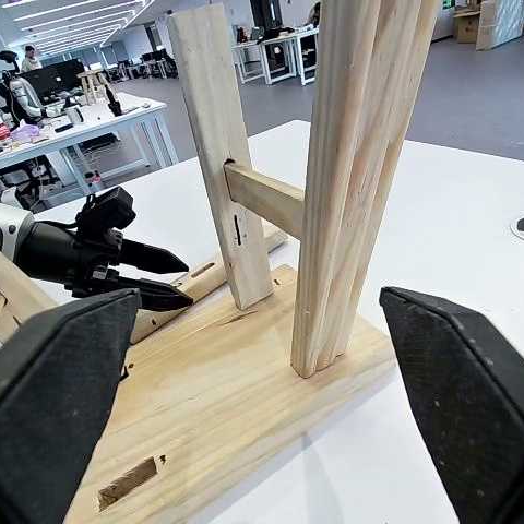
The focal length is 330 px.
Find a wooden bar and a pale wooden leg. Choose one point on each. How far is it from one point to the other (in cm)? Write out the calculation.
Wooden bar: at (273, 199), depth ≈ 18.7 cm
Pale wooden leg: at (198, 30), depth ≈ 18.2 cm
Gap in the image plane ≈ 10.1 cm
Depth gap = 18.7 − 18.2 = 0.5 cm
Straight-line distance = √(gap in the image plane² + depth gap²) = √(10.1² + 0.5²) = 10.1 cm
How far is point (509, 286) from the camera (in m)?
0.280
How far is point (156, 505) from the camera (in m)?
0.189
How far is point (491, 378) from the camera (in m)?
0.057
